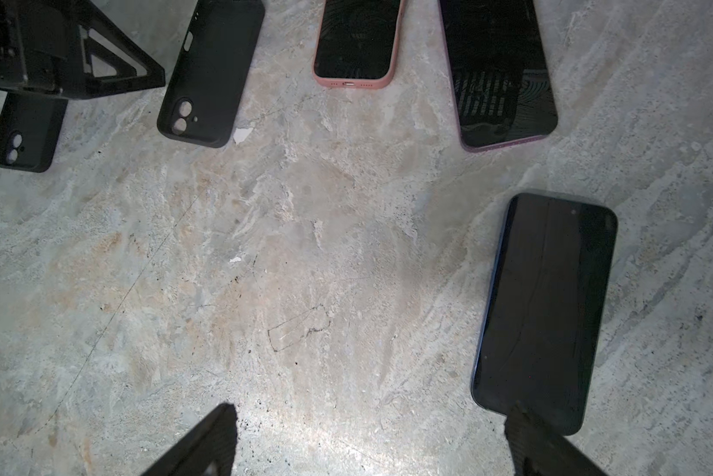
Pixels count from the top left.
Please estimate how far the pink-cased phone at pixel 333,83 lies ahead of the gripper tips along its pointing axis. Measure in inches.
About 9.2 inches.
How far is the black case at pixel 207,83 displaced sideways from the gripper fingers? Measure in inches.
Left by 6.2 inches.
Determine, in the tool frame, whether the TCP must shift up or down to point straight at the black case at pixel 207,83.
Up.
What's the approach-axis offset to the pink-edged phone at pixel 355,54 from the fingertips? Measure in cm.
About 23.9 centimetres.
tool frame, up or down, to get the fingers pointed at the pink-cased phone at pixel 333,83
Up.
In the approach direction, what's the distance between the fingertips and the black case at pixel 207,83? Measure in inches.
About 10.6 inches.
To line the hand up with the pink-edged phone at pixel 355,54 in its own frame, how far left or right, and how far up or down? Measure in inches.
Left by 0.3 inches / up by 4.7 inches.
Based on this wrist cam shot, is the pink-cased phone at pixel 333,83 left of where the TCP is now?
Yes.
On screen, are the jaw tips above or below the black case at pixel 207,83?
Below.
